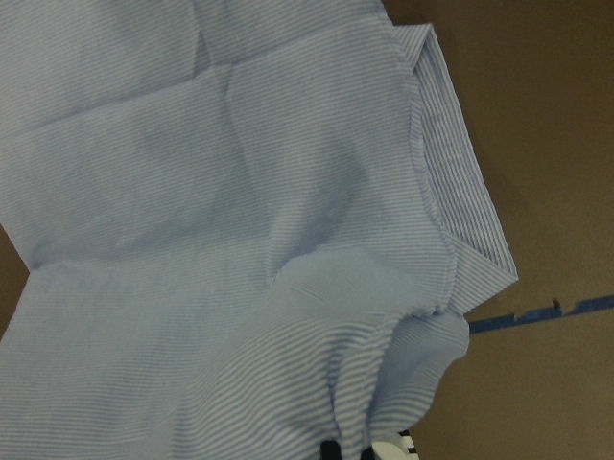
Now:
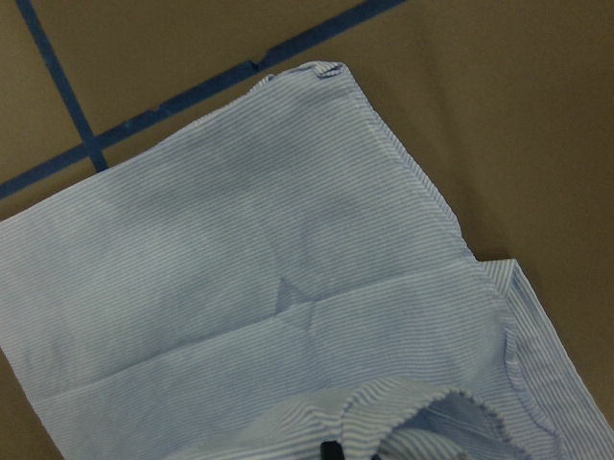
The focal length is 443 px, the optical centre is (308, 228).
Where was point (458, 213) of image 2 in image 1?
out of view
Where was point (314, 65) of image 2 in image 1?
out of view
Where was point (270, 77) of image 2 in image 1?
out of view
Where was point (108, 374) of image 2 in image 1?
[32, 127]
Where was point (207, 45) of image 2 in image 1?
out of view
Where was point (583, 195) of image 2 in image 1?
out of view
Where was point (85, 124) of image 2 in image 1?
out of view
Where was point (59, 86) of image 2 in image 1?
out of view
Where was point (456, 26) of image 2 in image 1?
out of view
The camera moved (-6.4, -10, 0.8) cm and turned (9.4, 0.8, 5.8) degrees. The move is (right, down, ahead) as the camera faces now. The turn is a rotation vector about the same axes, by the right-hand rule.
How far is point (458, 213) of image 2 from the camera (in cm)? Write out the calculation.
In image 1: out of view, so can't triangulate
Depth by eye: about 26.4 cm
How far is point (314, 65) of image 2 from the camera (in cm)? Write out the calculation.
In image 1: out of view, so can't triangulate
Depth by eye: about 25.2 cm
